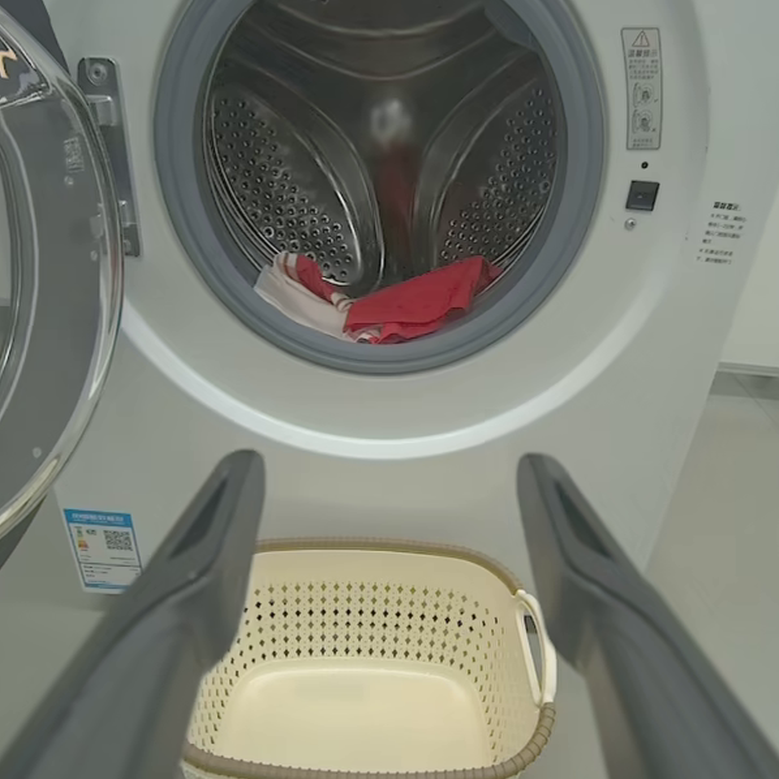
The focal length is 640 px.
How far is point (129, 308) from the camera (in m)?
0.518
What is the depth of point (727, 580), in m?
0.809
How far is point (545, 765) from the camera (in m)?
0.573
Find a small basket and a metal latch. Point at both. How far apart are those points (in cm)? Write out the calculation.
Small basket: pixel (375, 714), depth ≈ 60.4 cm
Metal latch: pixel (97, 69), depth ≈ 43.2 cm
Gap in the image plane ≈ 55.6 cm
Depth gap = 60.4 − 43.2 = 17.2 cm
Total distance = √(gap in the image plane² + depth gap²) = √(55.6² + 17.2²) = 58.2 cm
